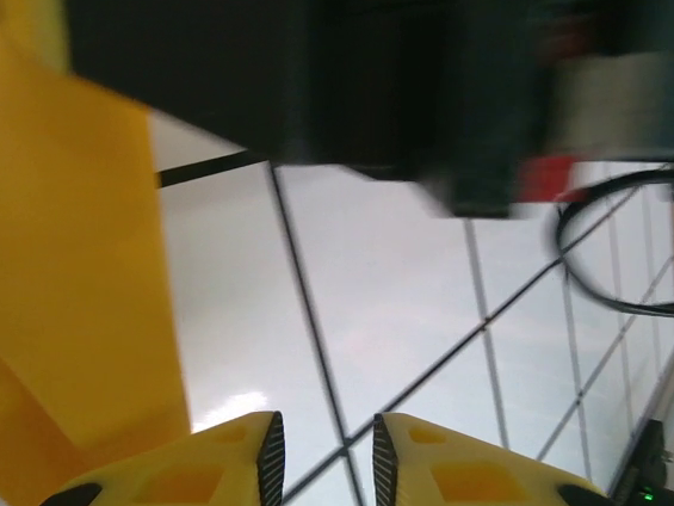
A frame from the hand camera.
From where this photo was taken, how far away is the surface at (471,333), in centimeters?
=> 21.8 cm
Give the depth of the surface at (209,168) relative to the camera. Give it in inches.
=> 4.9 in
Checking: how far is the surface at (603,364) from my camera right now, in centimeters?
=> 35.0 cm
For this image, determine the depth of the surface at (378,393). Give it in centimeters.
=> 17.2 cm
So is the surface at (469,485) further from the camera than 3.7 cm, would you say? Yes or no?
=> Yes
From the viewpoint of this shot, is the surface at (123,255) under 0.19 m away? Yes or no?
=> Yes
